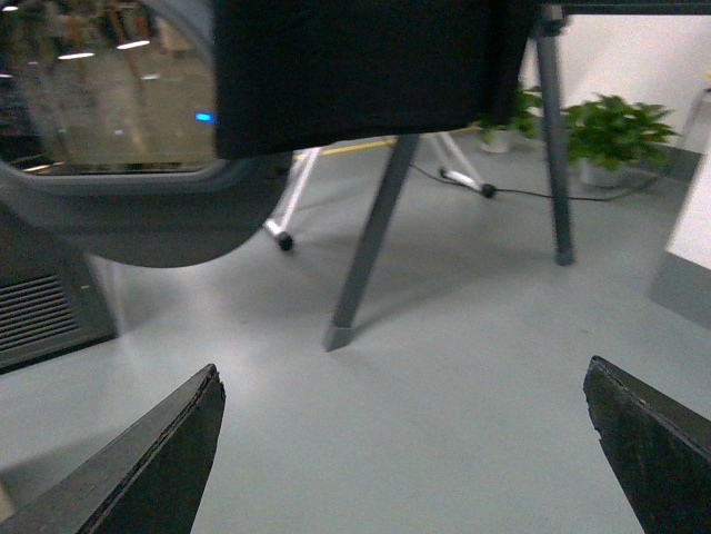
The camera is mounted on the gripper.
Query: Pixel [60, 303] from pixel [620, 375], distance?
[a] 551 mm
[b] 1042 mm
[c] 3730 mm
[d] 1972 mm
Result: [b] 1042 mm
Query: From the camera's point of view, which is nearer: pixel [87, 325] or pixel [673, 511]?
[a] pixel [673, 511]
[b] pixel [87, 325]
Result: [a] pixel [673, 511]
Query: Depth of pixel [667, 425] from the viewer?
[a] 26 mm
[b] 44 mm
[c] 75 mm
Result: [c] 75 mm
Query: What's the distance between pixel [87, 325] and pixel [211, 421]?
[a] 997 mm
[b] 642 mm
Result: [a] 997 mm
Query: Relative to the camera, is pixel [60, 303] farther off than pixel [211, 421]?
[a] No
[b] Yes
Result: [b] Yes
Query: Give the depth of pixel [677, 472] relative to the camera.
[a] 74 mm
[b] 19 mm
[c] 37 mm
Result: [a] 74 mm
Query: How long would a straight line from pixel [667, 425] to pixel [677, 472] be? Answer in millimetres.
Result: 8 mm
